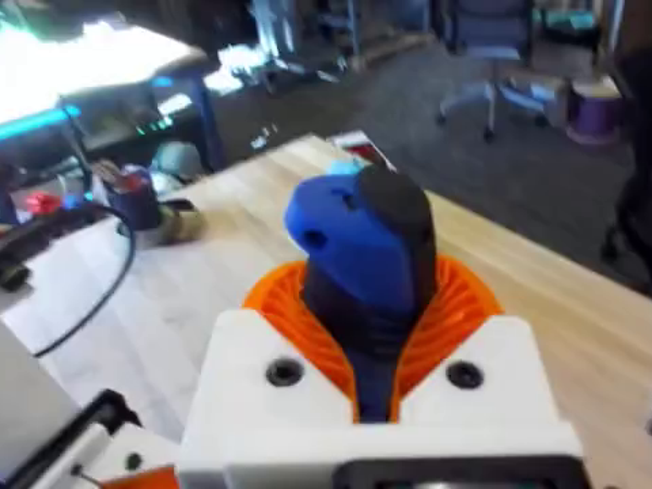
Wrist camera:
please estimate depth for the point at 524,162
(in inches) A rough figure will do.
106 in
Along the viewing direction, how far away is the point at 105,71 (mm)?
2227 mm
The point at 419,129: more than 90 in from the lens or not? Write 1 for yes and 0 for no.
1
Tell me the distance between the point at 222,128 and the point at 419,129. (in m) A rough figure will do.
1.40 m
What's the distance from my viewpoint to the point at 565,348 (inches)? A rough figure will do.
23 in
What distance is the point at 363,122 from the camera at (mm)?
3381 mm
